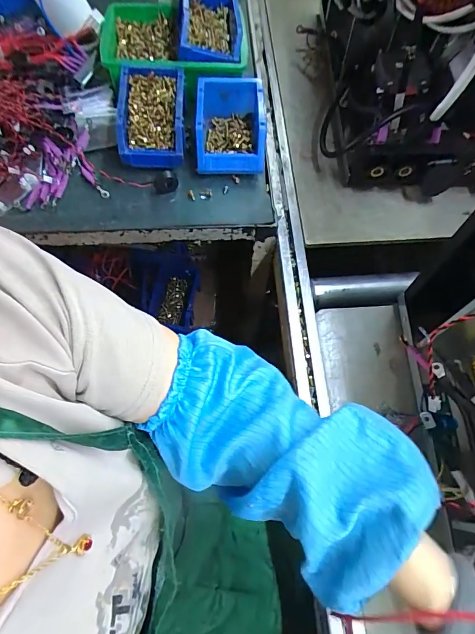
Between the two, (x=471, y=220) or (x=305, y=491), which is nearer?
(x=305, y=491)

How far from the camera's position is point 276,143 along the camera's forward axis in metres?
0.712

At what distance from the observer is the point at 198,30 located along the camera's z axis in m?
0.668

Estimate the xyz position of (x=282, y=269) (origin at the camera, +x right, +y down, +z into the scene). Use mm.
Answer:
(70, -74, 595)

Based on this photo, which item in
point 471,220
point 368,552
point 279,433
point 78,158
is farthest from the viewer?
point 78,158

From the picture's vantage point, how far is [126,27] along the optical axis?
680 millimetres

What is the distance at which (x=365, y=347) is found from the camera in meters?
0.546

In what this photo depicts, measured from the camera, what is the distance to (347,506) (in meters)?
0.245

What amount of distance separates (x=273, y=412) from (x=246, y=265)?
27.68 inches

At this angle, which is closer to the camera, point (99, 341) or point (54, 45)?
point (99, 341)

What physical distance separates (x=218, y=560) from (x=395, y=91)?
2.464 feet

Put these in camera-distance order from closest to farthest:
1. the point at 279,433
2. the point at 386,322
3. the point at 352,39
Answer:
the point at 279,433 → the point at 386,322 → the point at 352,39

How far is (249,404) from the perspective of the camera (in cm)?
29.0

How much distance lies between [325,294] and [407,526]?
0.410m

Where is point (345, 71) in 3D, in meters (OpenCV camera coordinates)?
(0.228, -0.519, 0.799)

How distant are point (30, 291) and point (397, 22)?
0.722 meters

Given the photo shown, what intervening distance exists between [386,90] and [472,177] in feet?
0.713

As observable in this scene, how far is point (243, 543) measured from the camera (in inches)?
22.40

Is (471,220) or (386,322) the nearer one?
(471,220)

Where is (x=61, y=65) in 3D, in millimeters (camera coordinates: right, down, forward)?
(-311, -444, 667)

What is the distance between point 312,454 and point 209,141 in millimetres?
558

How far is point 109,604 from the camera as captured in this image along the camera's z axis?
23.6cm

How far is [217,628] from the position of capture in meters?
0.487
